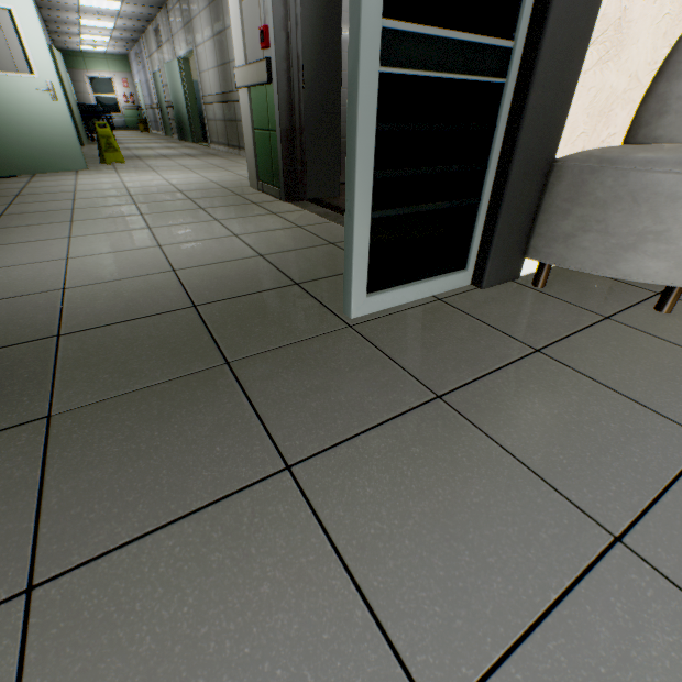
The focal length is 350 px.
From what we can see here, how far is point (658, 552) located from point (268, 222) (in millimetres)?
2790

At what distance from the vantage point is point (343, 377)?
3.77 feet

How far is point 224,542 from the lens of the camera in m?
0.70

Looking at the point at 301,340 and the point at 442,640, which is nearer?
the point at 442,640

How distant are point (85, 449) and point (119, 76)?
2442 centimetres

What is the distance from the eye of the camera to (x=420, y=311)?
155 cm

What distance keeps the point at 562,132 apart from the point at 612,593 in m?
1.70

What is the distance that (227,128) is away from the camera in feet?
26.1

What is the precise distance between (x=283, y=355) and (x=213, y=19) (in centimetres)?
885

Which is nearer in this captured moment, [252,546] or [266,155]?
[252,546]

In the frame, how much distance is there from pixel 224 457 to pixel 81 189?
4497 mm

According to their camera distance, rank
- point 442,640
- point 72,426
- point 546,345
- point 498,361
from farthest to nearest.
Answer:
1. point 546,345
2. point 498,361
3. point 72,426
4. point 442,640

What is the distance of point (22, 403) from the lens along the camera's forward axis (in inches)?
40.4

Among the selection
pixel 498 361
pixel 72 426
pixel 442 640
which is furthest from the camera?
pixel 498 361

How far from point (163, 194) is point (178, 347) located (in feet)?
10.6

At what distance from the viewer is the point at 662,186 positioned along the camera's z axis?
51.9 inches

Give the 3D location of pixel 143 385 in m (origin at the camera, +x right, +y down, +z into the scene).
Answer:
(-0.62, 0.14, 1.10)

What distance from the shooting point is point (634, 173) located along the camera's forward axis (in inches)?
53.3

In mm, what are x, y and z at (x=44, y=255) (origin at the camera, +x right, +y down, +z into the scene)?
(-1769, -509, 2089)

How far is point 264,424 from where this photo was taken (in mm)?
972

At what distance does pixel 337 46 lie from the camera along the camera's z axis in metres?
3.05

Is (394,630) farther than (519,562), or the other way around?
(519,562)

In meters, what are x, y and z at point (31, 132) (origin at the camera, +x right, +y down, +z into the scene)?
(-4.01, -2.70, 4.51)
